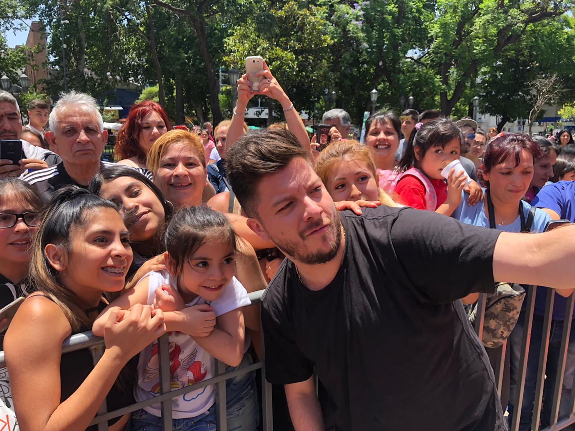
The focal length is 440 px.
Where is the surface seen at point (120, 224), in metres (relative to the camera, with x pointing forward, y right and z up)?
(1.81, -0.68, -0.04)

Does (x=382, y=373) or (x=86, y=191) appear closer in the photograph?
(x=382, y=373)

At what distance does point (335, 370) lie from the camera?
64.0 inches

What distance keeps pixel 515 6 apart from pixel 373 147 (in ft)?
67.0

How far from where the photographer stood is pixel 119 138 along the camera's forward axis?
3.89 m

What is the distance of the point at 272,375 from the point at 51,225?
1060 mm

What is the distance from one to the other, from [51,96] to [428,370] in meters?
32.6

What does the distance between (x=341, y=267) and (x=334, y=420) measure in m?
0.66

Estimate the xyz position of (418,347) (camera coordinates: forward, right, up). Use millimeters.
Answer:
(1524, 452, -455)

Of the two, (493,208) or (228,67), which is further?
(228,67)

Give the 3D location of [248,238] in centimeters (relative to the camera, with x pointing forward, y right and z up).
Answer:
(226, -20, -12)

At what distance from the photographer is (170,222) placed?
6.70 ft

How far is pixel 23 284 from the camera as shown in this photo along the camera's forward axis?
6.93 ft

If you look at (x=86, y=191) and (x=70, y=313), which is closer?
(x=70, y=313)

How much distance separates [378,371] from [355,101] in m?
24.1

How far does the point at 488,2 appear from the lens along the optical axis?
20297mm

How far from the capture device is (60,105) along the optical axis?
321 centimetres

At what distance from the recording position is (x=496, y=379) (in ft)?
7.58

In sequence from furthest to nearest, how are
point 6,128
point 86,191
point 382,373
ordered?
point 6,128 > point 86,191 > point 382,373

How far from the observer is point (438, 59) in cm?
2139

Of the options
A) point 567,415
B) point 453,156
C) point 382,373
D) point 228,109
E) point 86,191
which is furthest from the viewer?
point 228,109

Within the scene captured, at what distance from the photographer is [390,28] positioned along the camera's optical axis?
21141 millimetres

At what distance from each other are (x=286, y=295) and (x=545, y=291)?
6.13ft
